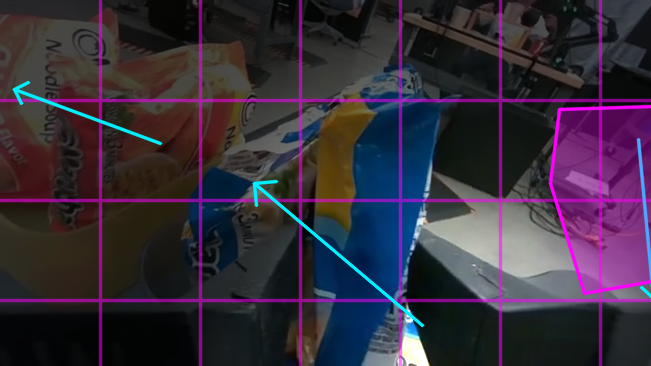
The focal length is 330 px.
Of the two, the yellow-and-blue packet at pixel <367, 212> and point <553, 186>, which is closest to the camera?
The yellow-and-blue packet at pixel <367, 212> sits closer.
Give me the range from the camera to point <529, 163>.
Looks like 208.6 centimetres.
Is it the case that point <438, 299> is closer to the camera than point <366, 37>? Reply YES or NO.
YES
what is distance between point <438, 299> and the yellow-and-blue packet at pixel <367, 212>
roughly 2.8 centimetres
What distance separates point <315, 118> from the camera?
Estimated at 15.3 centimetres.
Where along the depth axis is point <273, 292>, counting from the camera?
It's about 6.8 centimetres away.
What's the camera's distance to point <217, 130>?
About 17.3 centimetres.
